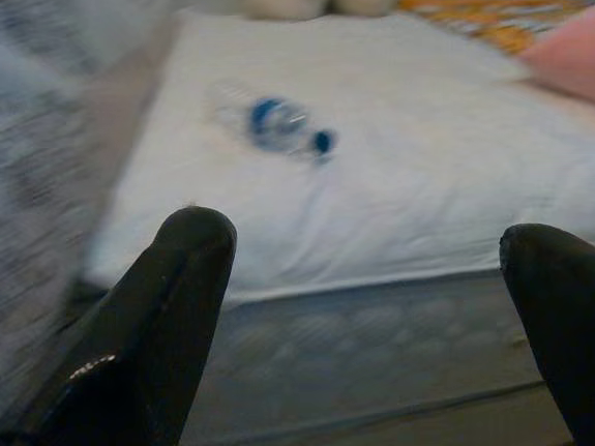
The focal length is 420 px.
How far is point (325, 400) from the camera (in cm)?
53.5
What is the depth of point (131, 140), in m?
0.527
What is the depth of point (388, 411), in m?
0.582
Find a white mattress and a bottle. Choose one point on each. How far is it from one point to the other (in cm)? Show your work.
White mattress: pixel (451, 155), depth ≈ 56.5 cm
Bottle: pixel (276, 124), depth ≈ 51.8 cm
Offset in the image plane ≈ 23.0 cm
Depth offset = 56.5 - 51.8 = 4.7 cm
Total distance = √(offset in the image plane² + depth offset²) = √(23.0² + 4.7²) = 23.5 cm
